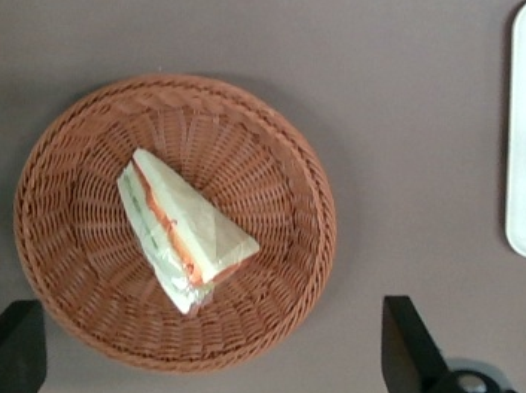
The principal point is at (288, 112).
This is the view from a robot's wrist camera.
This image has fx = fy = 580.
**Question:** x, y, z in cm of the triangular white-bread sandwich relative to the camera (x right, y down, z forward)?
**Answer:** [-8.1, 10.6, 47.2]

